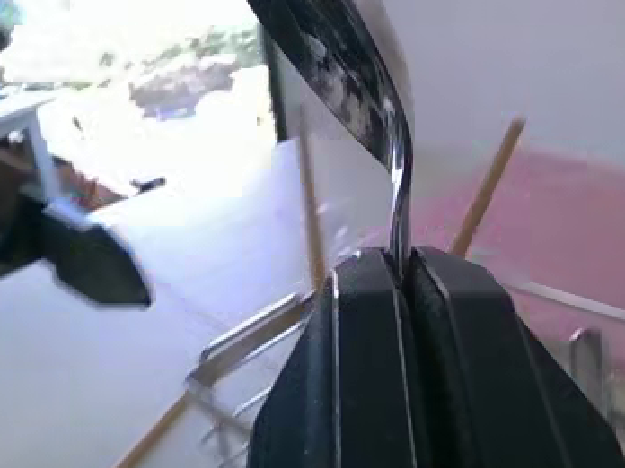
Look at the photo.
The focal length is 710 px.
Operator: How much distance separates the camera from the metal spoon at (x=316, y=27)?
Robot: The depth is 0.107 metres.
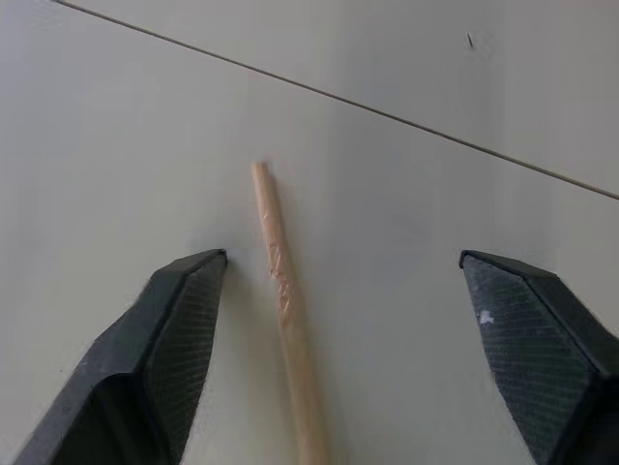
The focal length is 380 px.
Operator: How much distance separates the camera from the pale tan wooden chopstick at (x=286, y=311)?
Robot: The depth is 0.106 metres.
